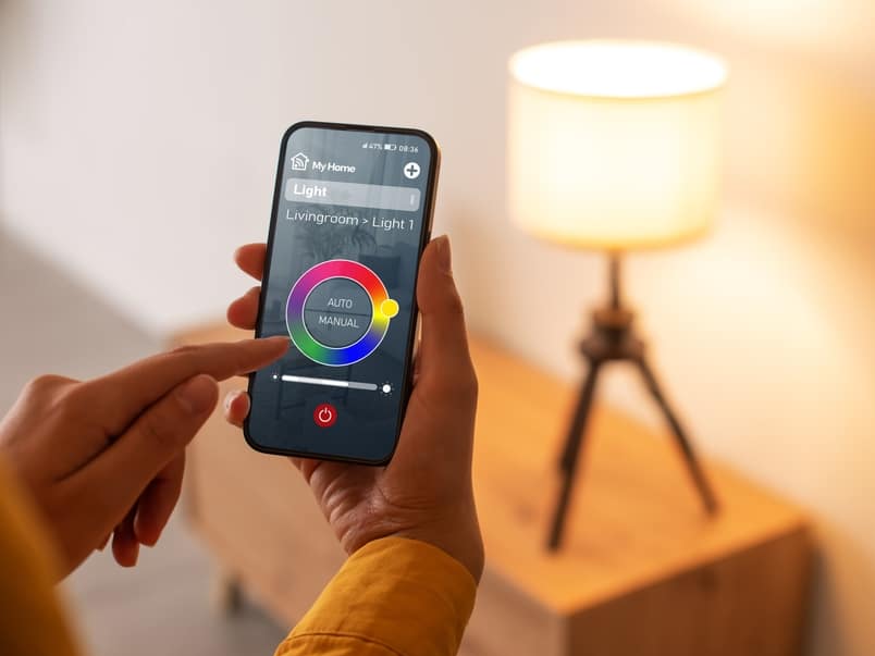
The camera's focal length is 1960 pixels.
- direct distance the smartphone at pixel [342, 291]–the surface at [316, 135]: 77 mm
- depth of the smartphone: 891 mm
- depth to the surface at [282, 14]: 1220 mm
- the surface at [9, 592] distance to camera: 573 mm
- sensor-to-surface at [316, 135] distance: 911 mm
